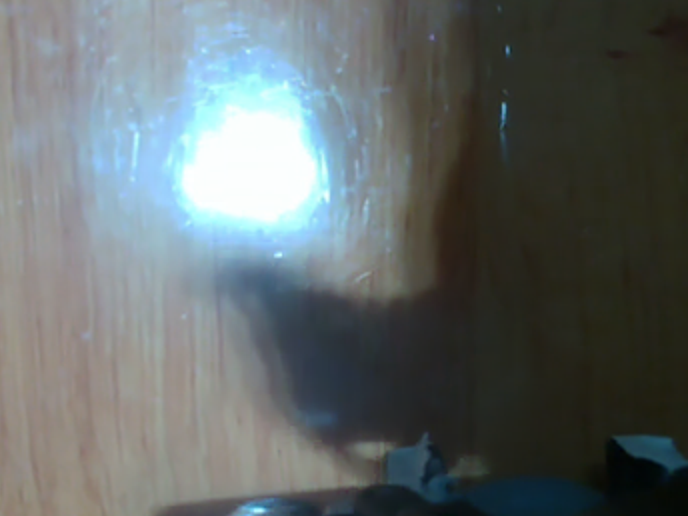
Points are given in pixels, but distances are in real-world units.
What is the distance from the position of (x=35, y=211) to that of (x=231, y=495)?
8.8 cm

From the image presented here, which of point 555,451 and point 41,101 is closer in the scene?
point 41,101

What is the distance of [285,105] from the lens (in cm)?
21.7

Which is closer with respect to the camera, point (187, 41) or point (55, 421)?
point (187, 41)

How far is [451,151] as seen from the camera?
0.22 metres

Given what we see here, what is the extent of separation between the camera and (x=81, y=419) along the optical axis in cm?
23.4

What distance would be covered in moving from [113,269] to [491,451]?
0.354 ft

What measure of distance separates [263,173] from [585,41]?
0.272 feet

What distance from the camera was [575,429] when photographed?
23.6 cm

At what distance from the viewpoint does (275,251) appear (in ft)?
0.74

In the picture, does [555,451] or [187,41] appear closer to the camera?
[187,41]

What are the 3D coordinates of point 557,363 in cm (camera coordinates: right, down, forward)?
(5.5, 2.7, 23.2)

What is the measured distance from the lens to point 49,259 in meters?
0.23

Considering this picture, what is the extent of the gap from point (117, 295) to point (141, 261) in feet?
0.04

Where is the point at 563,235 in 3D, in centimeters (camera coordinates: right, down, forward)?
(5.5, -0.6, 22.4)

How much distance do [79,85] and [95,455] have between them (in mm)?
94

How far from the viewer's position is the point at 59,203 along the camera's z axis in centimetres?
22.1

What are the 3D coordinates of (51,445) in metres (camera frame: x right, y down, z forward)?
(-0.075, 0.048, 0.236)

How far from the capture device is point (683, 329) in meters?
0.23

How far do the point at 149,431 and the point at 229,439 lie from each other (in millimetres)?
21

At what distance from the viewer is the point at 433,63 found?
215 millimetres
